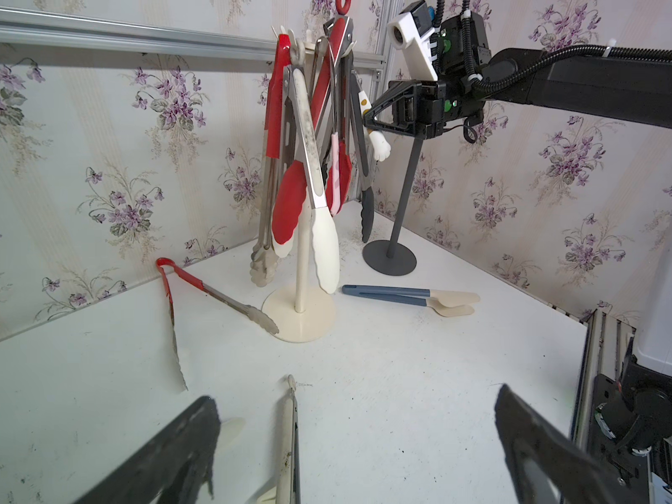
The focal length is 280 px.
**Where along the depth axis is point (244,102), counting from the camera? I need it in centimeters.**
approximately 60.6 cm

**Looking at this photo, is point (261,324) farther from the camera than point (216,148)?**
no

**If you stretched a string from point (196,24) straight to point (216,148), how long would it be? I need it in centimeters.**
approximately 19.4 cm

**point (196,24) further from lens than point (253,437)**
yes

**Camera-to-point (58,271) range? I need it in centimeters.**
approximately 49.9 cm

